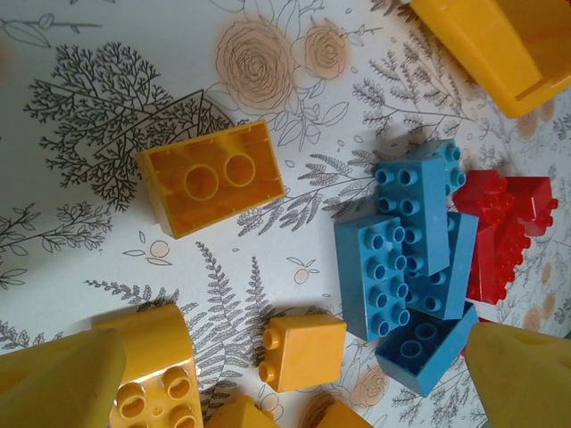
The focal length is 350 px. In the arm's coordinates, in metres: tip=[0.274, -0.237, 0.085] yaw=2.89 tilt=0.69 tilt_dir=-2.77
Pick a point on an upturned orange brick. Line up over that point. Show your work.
Upturned orange brick: at (211, 176)
Where the gripper would land: (204, 284)
Offset right in the image ≈ -0.004 m
Offset up in the image ≈ 0.047 m
Image right, in the arm's axes = (cos(yaw), sin(yaw)) = (cos(2.89), sin(2.89)) = (-0.969, 0.249)
Image up, in the arm's axes = (-sin(yaw), cos(yaw)) = (-0.249, -0.969)
Move = offset right * image right + offset up * image up = -0.004 * (-0.969, 0.249) + 0.047 * (-0.249, -0.969) = (-0.008, -0.047) m
New position = tip + move = (0.274, -0.237) + (-0.008, -0.047) = (0.266, -0.284) m
Distance to move = sqrt((-0.008)^2 + (-0.047)^2) = 0.048 m
Lined up to begin with (within 0.02 m)? 0.048 >= 0.02, so no
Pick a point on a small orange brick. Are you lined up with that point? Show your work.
Small orange brick: at (303, 350)
Where the gripper would land: (204, 284)
Offset right in the image ≈ 0.043 m
Offset up in the image ≈ -0.035 m
Image right, in the arm's axes = (cos(yaw), sin(yaw)) = (cos(2.89), sin(2.89)) = (-0.969, 0.249)
Image up, in the arm's axes = (-sin(yaw), cos(yaw)) = (-0.249, -0.969)
Move = offset right * image right + offset up * image up = 0.043 * (-0.969, 0.249) + (-0.035) * (-0.249, -0.969) = (-0.033, 0.045) m
New position = tip + move = (0.274, -0.237) + (-0.033, 0.045) = (0.241, -0.192) m
Distance to move = sqrt((-0.033)^2 + 0.045^2) = 0.056 m
Lined up (within 0.02 m)? 0.056 >= 0.02, so no
